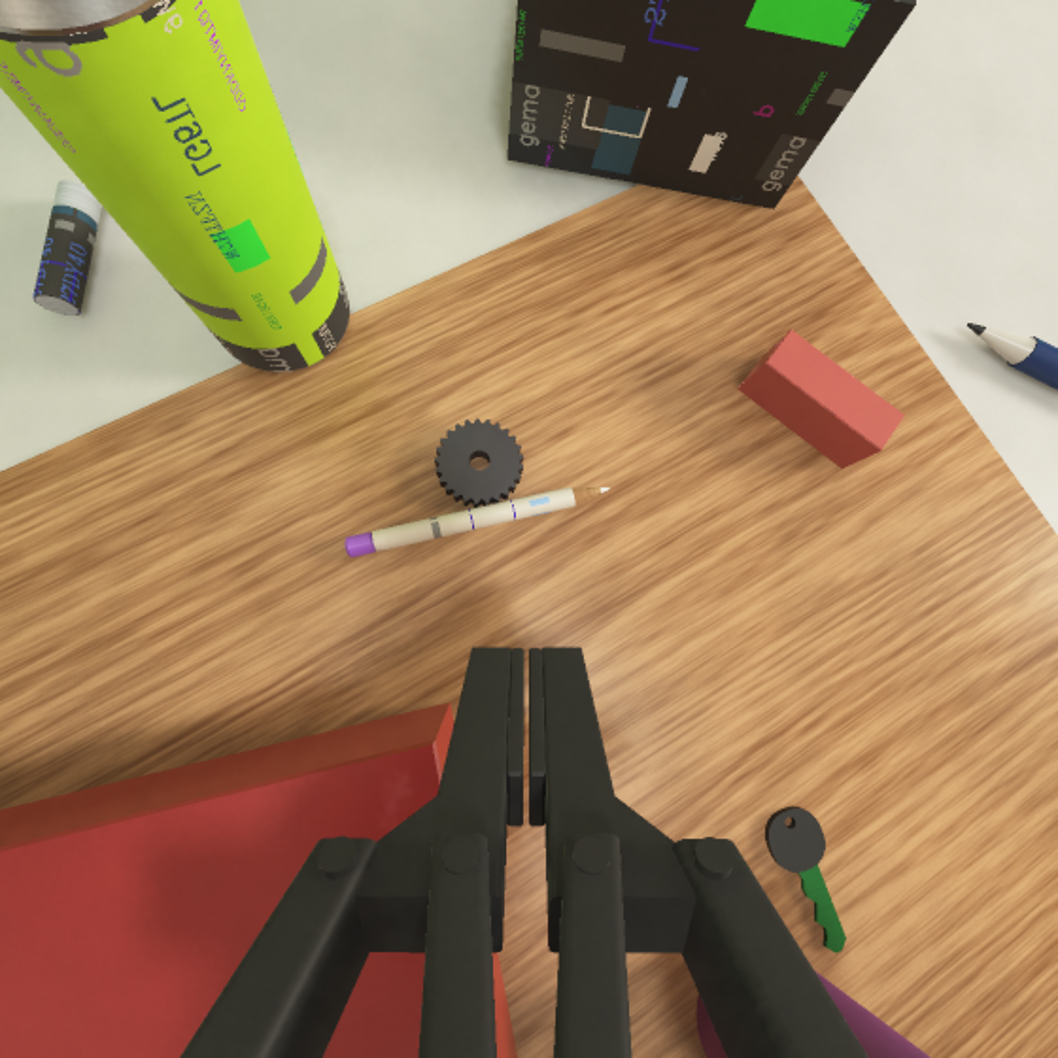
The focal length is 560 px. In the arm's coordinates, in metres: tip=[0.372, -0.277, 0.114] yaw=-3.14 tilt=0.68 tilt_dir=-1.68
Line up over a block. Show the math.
Block: pixel (820, 401)
Where the gripper would land, going straight down: (502, 656)
Offset right in the picture ~ 0.120 m
Offset up in the picture ~ 0.098 m
Picture right, in the arm's axes = (cos(yaw), sin(yaw)) = (cos(-3.14), sin(-3.14)) = (-1.000, -0.002)
Picture up, in the arm's axes = (-sin(yaw), cos(yaw)) = (0.002, -1.000)
Move = offset right * picture right + offset up * picture up = 0.120 * (-1.000, -0.002) + 0.098 * (0.002, -1.000) = (-0.120, -0.098) m
New position = tip + move = (0.372, -0.277) + (-0.120, -0.098) = (0.252, -0.375) m
Length of the move = sqrt((-0.120)**2 + (-0.098)**2) = 0.155 m
Lined up already (within 0.02 m)? 0.155 >= 0.02, so no
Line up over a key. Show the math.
Key: pixel (803, 860)
Where the gripper would land, going straight down: (502, 656)
Offset right in the picture ~ 0.111 m
Offset up in the picture ~ -0.072 m
Picture right, in the arm's axes = (cos(yaw), sin(yaw)) = (cos(-3.14), sin(-3.14)) = (-1.000, -0.002)
Picture up, in the arm's axes = (-sin(yaw), cos(yaw)) = (0.002, -1.000)
Move = offset right * picture right + offset up * picture up = 0.111 * (-1.000, -0.002) + (-0.072) * (0.002, -1.000) = (-0.111, 0.072) m
New position = tip + move = (0.372, -0.277) + (-0.111, 0.072) = (0.261, -0.205) m
Length of the move = sqrt((-0.111)**2 + 0.072**2) = 0.132 m
Lined up already (within 0.02 m)? 0.132 >= 0.02, so no
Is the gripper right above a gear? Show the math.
Gear: pixel (488, 448)
Where the gripper would land, going straight down: (502, 656)
Offset right in the picture ~ -0.007 m
Offset up in the picture ~ 0.079 m
Picture right, in the arm's axes = (cos(yaw), sin(yaw)) = (cos(-3.14), sin(-3.14)) = (-1.000, -0.002)
Picture up, in the arm's axes = (-sin(yaw), cos(yaw)) = (0.002, -1.000)
Move = offset right * picture right + offset up * picture up = -0.007 * (-1.000, -0.002) + 0.079 * (0.002, -1.000) = (0.007, -0.079) m
New position = tip + move = (0.372, -0.277) + (0.007, -0.079) = (0.379, -0.356) m
Length of the move = sqrt(0.007**2 + (-0.079)**2) = 0.079 m
Lined up (within 0.02 m)? 0.079 >= 0.02, so no
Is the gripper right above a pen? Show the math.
Pen: pixel (467, 520)
Where the gripper would land, going straight down: (502, 656)
Offset right in the picture ~ -0.014 m
Offset up in the picture ~ 0.050 m
Picture right, in the arm's axes = (cos(yaw), sin(yaw)) = (cos(-3.14), sin(-3.14)) = (-1.000, -0.002)
Picture up, in the arm's axes = (-sin(yaw), cos(yaw)) = (0.002, -1.000)
Move = offset right * picture right + offset up * picture up = -0.014 * (-1.000, -0.002) + 0.050 * (0.002, -1.000) = (0.014, -0.050) m
New position = tip + move = (0.372, -0.277) + (0.014, -0.050) = (0.386, -0.327) m
Length of the move = sqrt(0.014**2 + (-0.050)**2) = 0.052 m
Lined up (within 0.02 m)? 0.052 >= 0.02, so no
